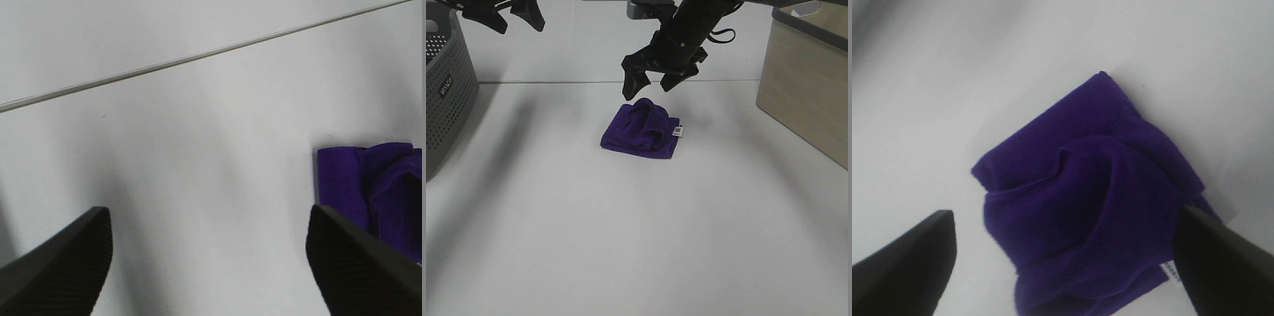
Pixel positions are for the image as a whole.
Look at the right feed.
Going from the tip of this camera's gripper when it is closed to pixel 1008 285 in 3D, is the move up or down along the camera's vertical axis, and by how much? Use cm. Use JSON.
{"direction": "down", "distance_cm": 6.7}

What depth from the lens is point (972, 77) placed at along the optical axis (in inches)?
9.91

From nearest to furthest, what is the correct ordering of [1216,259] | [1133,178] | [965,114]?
[1216,259] → [1133,178] → [965,114]

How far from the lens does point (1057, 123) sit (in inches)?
8.47

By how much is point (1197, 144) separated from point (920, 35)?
0.224 metres

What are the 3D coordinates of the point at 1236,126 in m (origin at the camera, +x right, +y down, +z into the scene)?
(0.110, -0.013, 0.211)

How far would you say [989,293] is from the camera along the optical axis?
9.29 inches

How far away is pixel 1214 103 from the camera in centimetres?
21.4

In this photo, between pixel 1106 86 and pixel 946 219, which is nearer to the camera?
pixel 946 219

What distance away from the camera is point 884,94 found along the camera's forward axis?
10.63 inches

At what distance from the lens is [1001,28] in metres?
0.249

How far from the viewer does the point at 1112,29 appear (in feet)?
0.750

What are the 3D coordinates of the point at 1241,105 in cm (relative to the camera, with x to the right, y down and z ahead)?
(11.3, -2.6, 21.1)

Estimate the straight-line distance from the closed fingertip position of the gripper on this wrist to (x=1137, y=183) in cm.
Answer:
8.4

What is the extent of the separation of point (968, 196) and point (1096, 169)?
0.105 metres

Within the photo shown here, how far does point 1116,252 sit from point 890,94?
0.701 feet

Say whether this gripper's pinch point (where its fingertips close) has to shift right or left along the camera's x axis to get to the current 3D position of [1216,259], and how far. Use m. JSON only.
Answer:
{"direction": "right", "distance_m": 0.042}

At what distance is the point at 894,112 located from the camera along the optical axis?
266 mm

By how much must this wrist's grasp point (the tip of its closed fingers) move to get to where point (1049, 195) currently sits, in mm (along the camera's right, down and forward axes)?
(-8, -1, 81)

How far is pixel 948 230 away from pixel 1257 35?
0.214 metres

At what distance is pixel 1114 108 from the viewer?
209mm

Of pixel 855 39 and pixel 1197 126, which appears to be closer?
pixel 1197 126

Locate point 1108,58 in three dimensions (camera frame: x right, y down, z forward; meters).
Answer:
(0.031, -0.061, 0.229)

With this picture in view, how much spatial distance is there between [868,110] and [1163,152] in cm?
23.4

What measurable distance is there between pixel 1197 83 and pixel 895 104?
0.747ft

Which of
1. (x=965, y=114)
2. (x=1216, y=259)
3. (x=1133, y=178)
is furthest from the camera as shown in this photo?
(x=965, y=114)

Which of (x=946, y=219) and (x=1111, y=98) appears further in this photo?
(x=1111, y=98)
